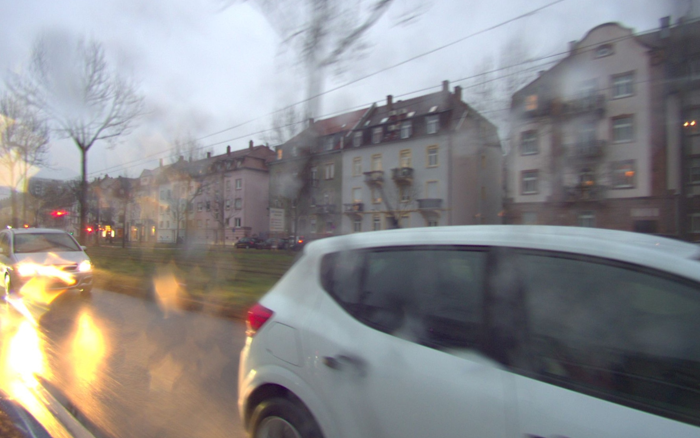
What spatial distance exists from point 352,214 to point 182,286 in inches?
1519

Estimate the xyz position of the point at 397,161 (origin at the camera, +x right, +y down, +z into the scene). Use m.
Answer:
(5.20, -6.25, 43.88)

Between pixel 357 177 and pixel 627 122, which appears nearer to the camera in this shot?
pixel 627 122

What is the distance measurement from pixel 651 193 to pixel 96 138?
35421 mm

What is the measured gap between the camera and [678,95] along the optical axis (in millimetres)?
3795

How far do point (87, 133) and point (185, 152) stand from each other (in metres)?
15.6

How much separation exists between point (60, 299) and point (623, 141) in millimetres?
36196

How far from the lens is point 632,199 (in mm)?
30345

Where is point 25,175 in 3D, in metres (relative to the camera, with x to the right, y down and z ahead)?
(-17.72, -2.30, 20.67)

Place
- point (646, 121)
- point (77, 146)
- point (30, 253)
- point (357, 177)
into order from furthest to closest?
point (357, 177)
point (646, 121)
point (77, 146)
point (30, 253)

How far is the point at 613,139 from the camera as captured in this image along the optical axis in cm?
3135

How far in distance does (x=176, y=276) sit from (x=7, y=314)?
3.93 metres

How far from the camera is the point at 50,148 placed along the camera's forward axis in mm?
23081

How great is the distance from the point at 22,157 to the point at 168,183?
55055 mm

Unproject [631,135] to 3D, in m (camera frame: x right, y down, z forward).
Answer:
(21.26, -6.12, 30.64)

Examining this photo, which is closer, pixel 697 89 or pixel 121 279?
pixel 697 89

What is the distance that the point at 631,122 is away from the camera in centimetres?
3080

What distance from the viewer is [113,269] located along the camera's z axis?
45.3ft

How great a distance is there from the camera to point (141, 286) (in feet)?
30.7

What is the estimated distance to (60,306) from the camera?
29.9 ft

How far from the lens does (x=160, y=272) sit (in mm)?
13177

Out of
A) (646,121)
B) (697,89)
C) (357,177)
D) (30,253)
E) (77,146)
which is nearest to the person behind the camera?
(697,89)

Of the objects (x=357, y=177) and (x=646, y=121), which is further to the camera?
(x=357, y=177)
